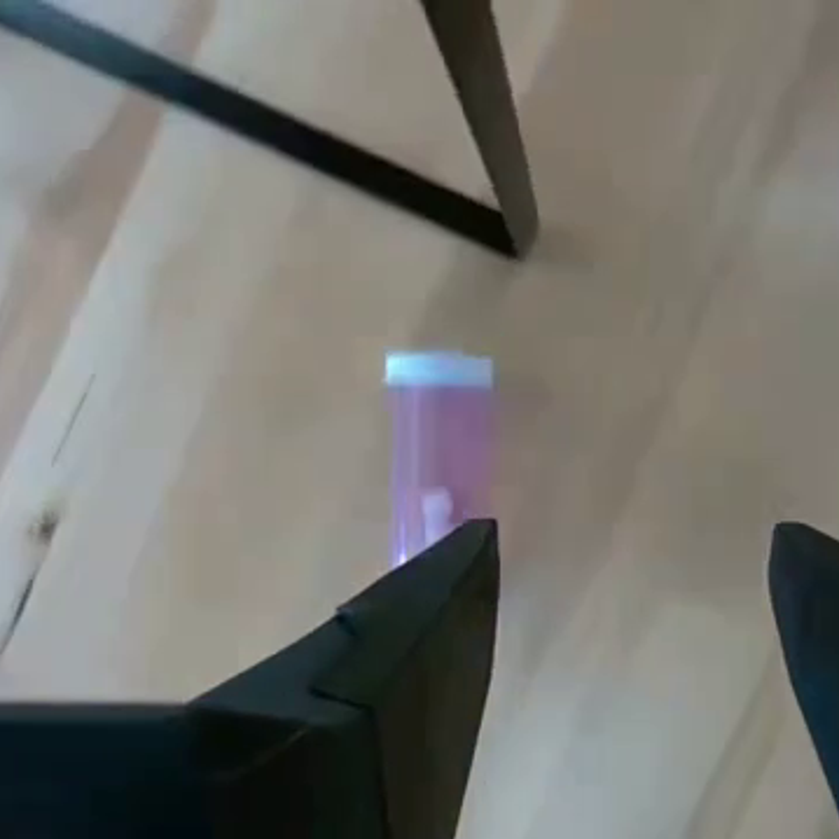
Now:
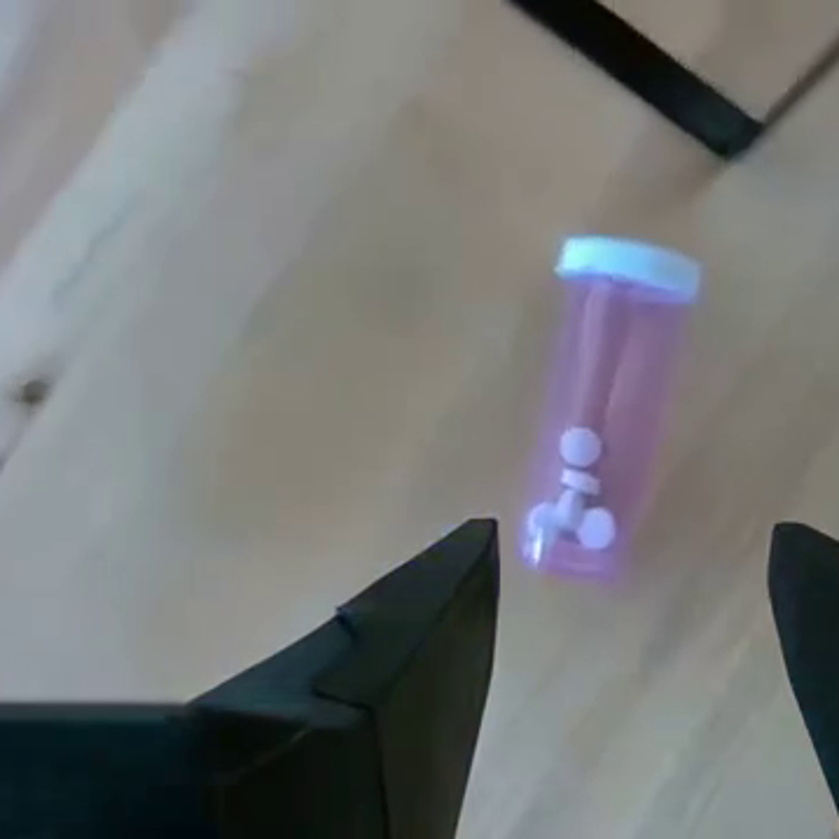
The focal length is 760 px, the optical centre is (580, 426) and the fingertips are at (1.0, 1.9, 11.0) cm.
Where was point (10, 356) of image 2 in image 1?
[27, 505]
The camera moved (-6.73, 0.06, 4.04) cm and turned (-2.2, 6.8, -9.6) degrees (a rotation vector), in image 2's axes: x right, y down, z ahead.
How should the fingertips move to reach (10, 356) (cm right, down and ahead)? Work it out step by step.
Match in image 1: (27, 505)
Lens distortion: small
With the camera's turn undone = (27, 505) rotated by (2.2, -6.8, 9.6) degrees = (-128, 372)
Shift in x = -128 - 10 = -138 px
Pixels from centre = -128 - 580 = -708 px
Depth = (focal length * move right - pixels from centre * move ahead) / shift = (760 * (-6.73) - (-708) * 4.04) / (-138) = (-5114.8 - (-2860.32)) / (-138) = -2254.48 / (-138) = 16.3 cm
Right of the camera ≈ -12.4 cm
Down from the camera ≈ -1.5 cm
From the fingertips = (right, down, depth) - fingertips = (-12.4, -1.5, 16.3) - (1.0, 1.9, 11.0) = (-13.4, -3.4, 5.3) cm
Between the fingers? no
